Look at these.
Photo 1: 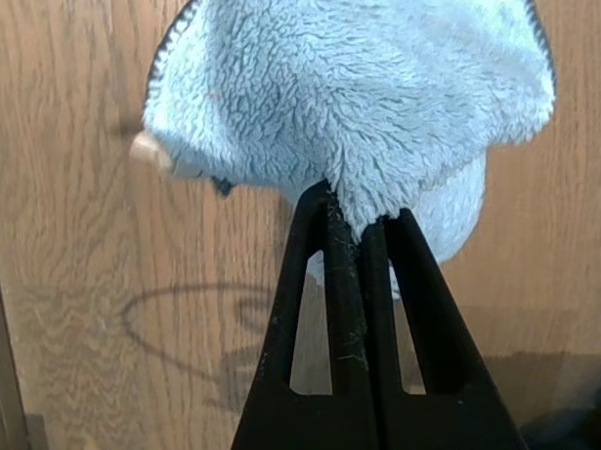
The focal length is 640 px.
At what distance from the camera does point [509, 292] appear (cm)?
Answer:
Around 54.5 centimeters.
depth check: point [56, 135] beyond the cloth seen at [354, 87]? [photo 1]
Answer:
Yes.
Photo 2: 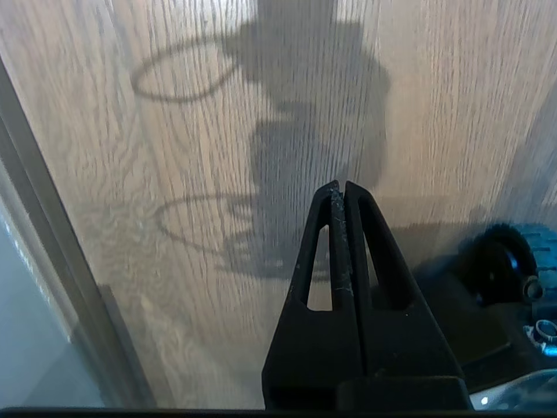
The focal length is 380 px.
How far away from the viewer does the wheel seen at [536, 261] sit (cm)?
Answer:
Around 42.5 centimeters.
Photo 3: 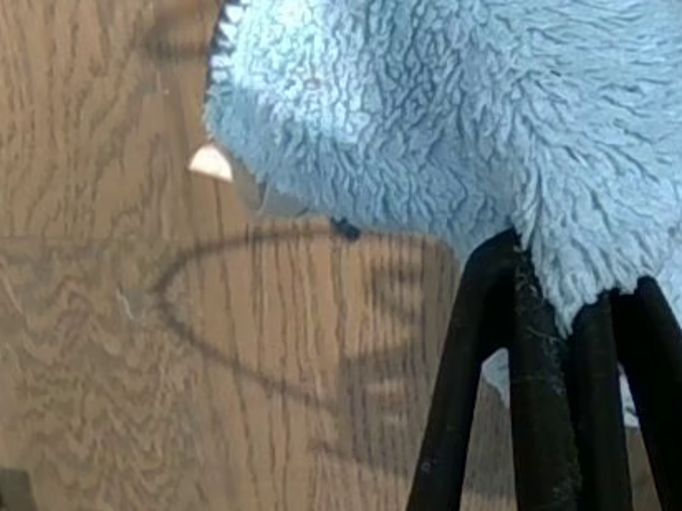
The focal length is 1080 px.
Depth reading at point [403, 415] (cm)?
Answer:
Around 55.9 centimeters.
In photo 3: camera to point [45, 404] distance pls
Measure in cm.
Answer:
Around 58.4 centimeters.
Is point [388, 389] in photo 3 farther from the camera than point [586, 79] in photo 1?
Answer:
Yes.
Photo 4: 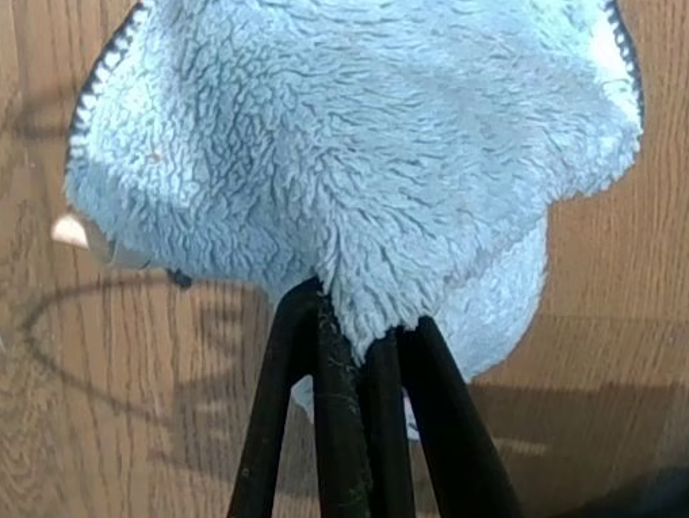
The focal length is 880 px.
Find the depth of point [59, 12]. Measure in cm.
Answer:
Around 43.8 centimeters.
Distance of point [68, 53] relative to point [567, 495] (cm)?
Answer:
Around 41.2 centimeters.
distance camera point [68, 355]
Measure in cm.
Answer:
Around 52.3 centimeters.
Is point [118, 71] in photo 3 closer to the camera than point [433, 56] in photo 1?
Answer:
No.
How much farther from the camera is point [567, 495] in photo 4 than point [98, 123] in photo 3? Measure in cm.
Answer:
8.4 centimeters.
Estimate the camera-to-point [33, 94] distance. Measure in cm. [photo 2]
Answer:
Around 41.3 centimeters.
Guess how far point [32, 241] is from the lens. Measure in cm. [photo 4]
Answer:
Around 49.0 centimeters.
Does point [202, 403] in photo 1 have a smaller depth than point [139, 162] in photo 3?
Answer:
No.
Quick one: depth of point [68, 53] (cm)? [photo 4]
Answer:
Around 44.7 centimeters.
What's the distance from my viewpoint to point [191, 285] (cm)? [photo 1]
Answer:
Around 54.5 centimeters.
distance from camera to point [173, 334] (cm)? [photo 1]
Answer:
Around 56.7 centimeters.
